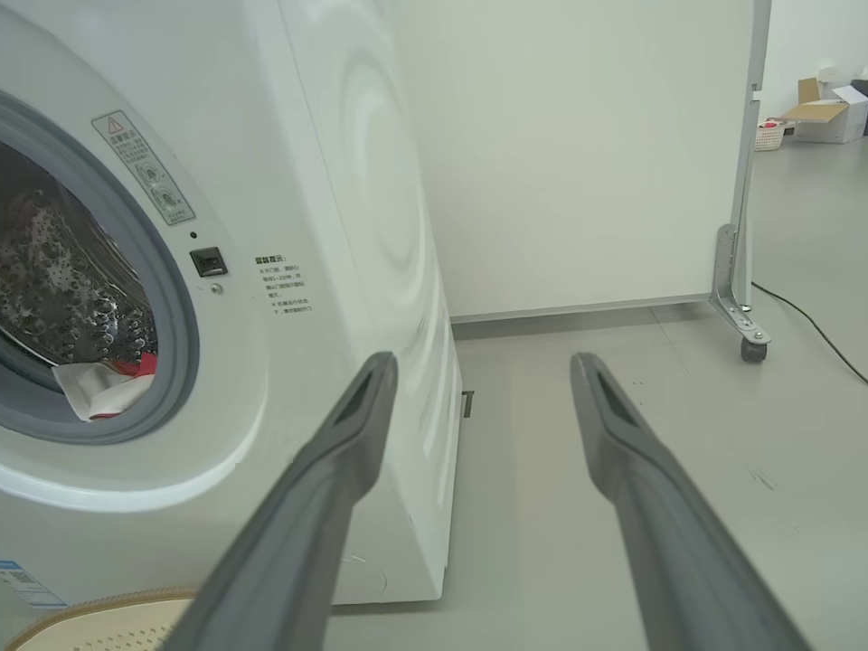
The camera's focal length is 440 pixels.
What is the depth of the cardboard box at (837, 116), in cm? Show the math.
Physical span ≈ 40.4 cm
Edge pixels: (795, 107), (865, 122)
Span in the image = √((865 - 795)² + (122 - 107)²) = 72 px
Distance from the camera = focal length × physical span / span in the image = 440 × 40.4 / 72 = 246.9 cm
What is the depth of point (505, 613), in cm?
53.0
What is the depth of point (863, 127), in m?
2.46
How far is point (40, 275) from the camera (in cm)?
59.8
